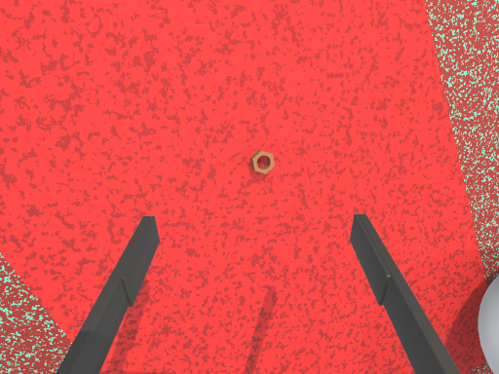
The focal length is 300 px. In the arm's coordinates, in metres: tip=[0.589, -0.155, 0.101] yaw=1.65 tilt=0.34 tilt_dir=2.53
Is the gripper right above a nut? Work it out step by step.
Nut: pixel (269, 163)
Where the gripper would land: (228, 187)
Offset right in the image ≈ 0.025 m
Offset up in the image ≈ 0.015 m
Image right, in the arm's axes = (cos(yaw), sin(yaw)) = (cos(1.65), sin(1.65)) = (-0.079, 0.997)
Image up, in the arm's axes = (-sin(yaw), cos(yaw)) = (-0.997, -0.079)
Move = offset right · image right + offset up · image up = 0.025 · (-0.079, 0.997) + 0.015 · (-0.997, -0.079) = (-0.017, 0.024) m
New position = tip + move = (0.589, -0.155) + (-0.017, 0.024) = (0.572, -0.131) m
Distance to move = √((-0.017)² + 0.024²) = 0.029 m
Lined up (within 0.02 m)? 0.029 ≥ 0.02, so no
